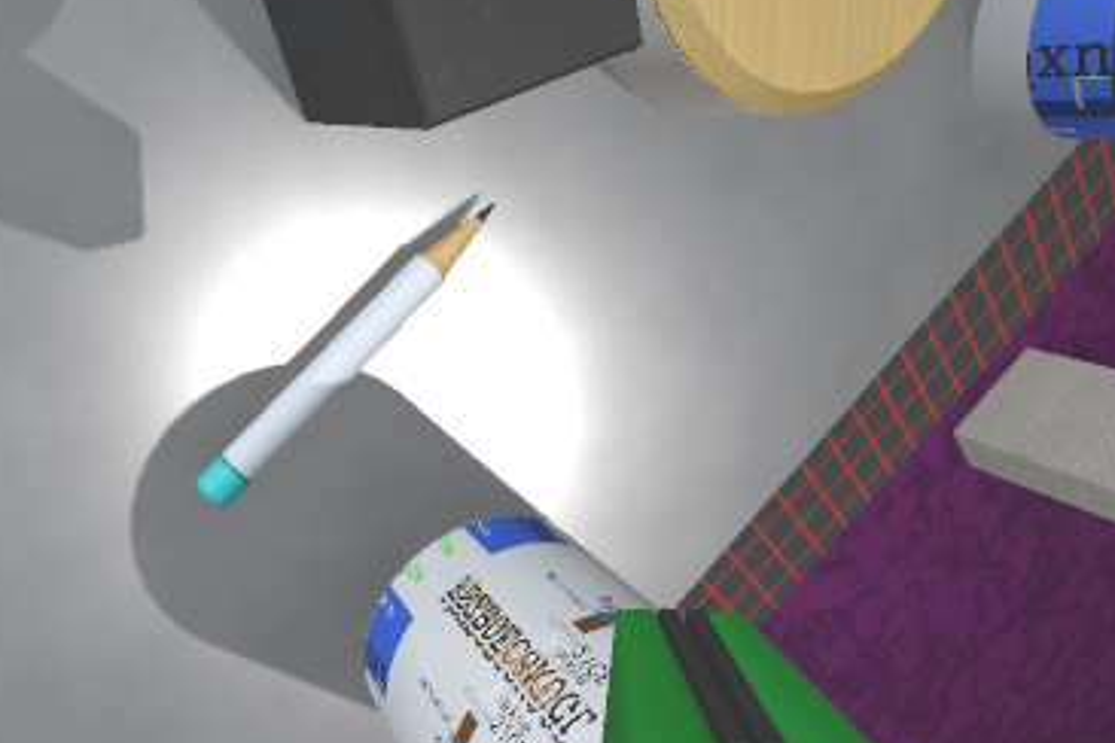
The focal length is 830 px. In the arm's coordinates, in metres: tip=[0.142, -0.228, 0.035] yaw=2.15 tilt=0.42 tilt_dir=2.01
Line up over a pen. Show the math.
Pen: pixel (336, 366)
Going straight down, the gripper lands at: (354, 391)
Offset right in the picture ≈ -0.006 m
Offset up in the picture ≈ 0.009 m
Picture right, in the arm's axes = (cos(yaw), sin(yaw)) = (cos(2.15), sin(2.15)) = (-0.547, 0.837)
Picture up, in the arm's axes = (-sin(yaw), cos(yaw)) = (-0.837, -0.547)
Move = offset right × picture right + offset up × picture up = -0.006 × (-0.547, 0.837) + 0.009 × (-0.837, -0.547) = (-0.004, -0.010) m
Goal = tip + move = (0.142, -0.228) + (-0.004, -0.010) = (0.138, -0.238) m
Distance to move = √((-0.004)² + (-0.010)²) = 0.011 m
Lined up before the move (within 0.02 m)? 0.011 < 0.02, so yes
